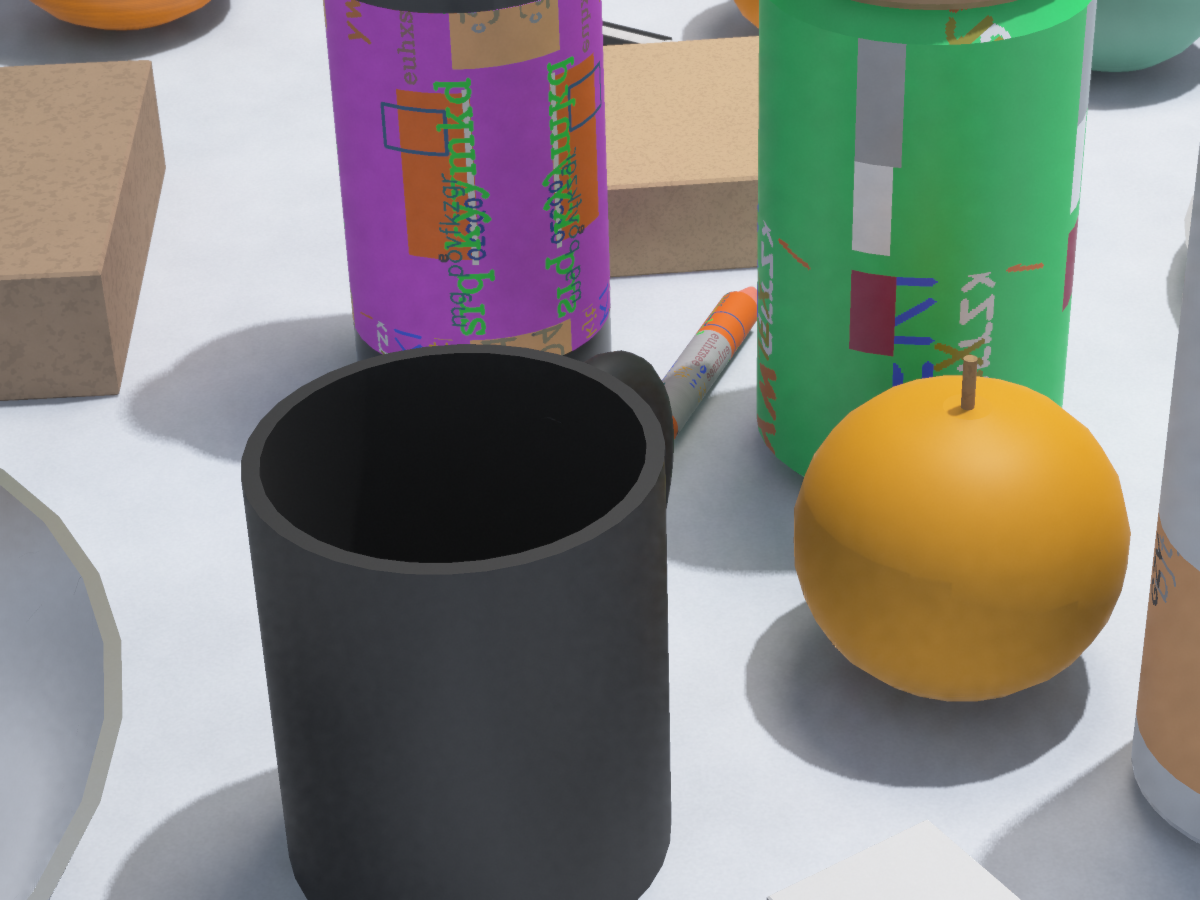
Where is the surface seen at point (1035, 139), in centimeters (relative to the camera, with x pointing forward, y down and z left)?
(48.1, -6.0, -8.4)

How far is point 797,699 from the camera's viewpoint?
18.72 inches

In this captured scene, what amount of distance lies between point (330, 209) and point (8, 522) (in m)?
0.210

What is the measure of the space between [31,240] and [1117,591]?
26.3 cm

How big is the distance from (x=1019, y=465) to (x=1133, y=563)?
78 millimetres

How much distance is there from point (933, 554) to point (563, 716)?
0.081 metres

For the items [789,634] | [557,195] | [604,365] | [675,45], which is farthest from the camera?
[675,45]

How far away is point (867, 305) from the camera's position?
1.632ft

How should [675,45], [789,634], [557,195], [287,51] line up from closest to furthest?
[789,634] < [557,195] < [675,45] < [287,51]

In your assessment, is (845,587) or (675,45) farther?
(675,45)

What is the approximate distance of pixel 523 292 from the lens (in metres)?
0.543

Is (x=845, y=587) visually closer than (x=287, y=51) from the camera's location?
Yes

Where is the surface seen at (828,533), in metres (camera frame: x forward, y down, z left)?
(0.452, 0.015, -0.041)

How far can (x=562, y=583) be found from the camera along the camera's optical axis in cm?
38.2

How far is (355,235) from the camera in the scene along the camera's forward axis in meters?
0.550

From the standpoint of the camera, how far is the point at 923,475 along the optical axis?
443 mm

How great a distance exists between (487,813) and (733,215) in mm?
244

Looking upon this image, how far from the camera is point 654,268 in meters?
0.616

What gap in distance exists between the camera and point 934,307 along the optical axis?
0.495 m

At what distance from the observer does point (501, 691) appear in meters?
0.388

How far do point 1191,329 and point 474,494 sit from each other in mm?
130

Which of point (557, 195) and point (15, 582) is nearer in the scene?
point (15, 582)

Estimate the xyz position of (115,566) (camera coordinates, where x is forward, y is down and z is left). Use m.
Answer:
(0.519, 0.024, 0.101)
